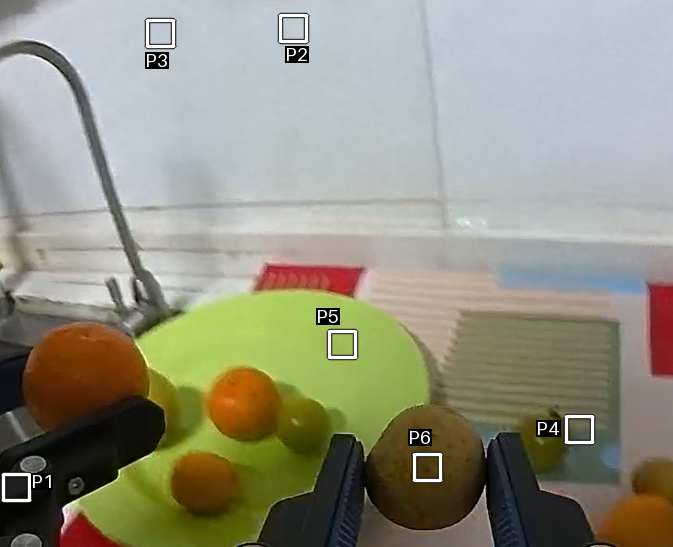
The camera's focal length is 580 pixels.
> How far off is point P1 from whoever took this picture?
10.7 cm
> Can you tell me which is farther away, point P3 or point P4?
point P3
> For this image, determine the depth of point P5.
35.9 cm
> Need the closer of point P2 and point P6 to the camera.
point P6
